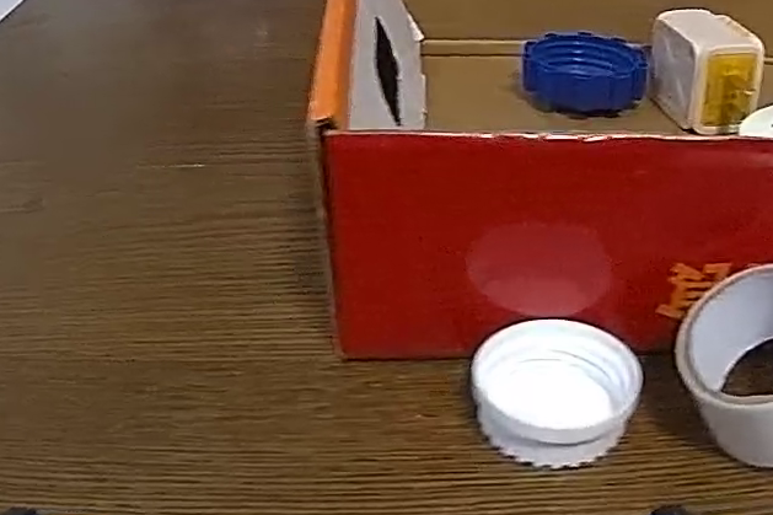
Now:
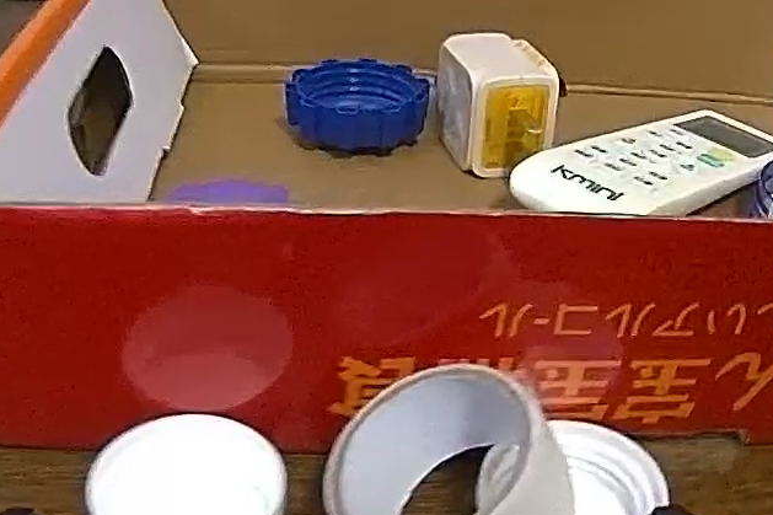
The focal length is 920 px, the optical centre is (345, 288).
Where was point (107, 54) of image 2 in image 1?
[378, 24]
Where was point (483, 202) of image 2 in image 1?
hidden
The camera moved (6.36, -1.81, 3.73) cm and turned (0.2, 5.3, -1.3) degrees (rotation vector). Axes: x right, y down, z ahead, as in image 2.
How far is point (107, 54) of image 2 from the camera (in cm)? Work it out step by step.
Same point in image 1: (378, 24)
Lens distortion: too large to triangulate
Estimated depth ≈ 29.7 cm
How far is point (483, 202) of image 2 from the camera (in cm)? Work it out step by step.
Same point in image 1: hidden, so can't triangulate
Estimated depth ≈ 31.1 cm
